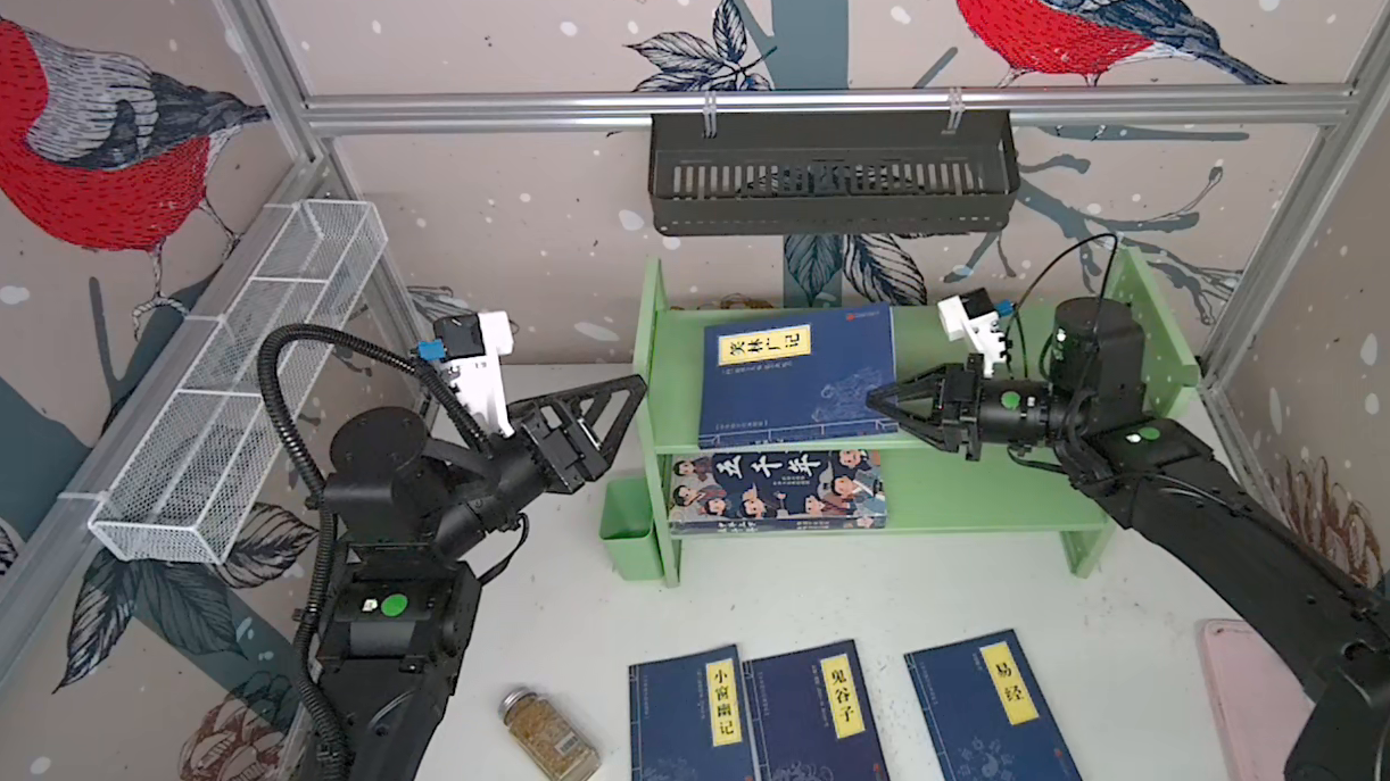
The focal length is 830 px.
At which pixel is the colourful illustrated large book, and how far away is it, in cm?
(741, 490), 90.4 cm
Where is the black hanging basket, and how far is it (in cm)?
(702, 180), 94.8 cm
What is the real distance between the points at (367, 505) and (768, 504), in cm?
47.1
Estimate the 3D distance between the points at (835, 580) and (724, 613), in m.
0.139
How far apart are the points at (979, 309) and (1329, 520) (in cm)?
60.7
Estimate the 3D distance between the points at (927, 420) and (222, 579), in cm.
72.0
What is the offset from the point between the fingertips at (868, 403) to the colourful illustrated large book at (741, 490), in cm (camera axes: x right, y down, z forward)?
-12.2, 8.9, 15.5
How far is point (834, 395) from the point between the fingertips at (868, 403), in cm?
3.3
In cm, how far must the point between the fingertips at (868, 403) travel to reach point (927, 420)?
6.5
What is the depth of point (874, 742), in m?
0.847
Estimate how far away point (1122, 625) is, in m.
0.969
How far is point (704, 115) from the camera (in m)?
0.918
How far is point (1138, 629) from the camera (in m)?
0.964
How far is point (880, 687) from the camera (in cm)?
91.6
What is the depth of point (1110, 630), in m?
0.964
